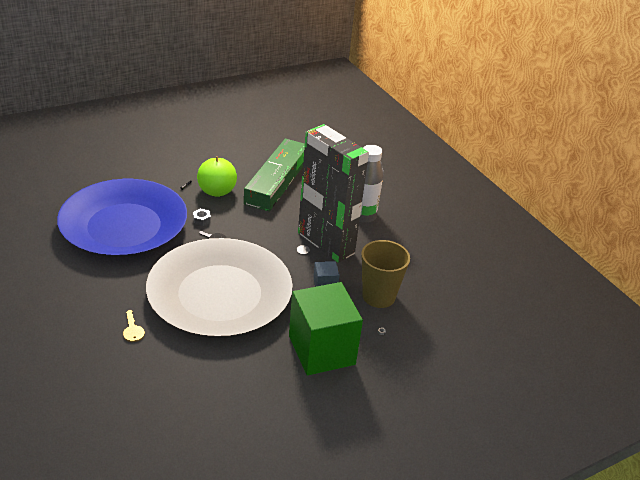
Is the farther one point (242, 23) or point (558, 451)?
point (242, 23)

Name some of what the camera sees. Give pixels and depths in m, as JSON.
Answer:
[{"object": "plate", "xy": [219, 287], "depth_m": 1.131}]

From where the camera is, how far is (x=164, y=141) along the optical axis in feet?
4.70

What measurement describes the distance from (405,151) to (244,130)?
0.31 meters

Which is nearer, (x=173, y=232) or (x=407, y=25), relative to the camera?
(x=173, y=232)

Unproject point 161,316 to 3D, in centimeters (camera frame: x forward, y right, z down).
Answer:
(105.3, -21.4, 10.4)

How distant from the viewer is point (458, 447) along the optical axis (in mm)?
948

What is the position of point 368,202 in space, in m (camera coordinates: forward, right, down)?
(1.262, 0.079, -0.061)

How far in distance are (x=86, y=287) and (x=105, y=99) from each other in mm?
551

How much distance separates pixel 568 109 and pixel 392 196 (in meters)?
0.32

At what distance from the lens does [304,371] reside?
1.02m

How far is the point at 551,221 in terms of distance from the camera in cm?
133.5

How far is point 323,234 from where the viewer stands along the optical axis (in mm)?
1201

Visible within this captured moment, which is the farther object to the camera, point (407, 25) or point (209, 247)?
point (407, 25)

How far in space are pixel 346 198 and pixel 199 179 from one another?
28.9 centimetres

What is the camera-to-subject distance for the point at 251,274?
1159 millimetres

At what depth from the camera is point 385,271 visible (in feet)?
3.52

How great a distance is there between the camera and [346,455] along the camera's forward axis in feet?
3.04
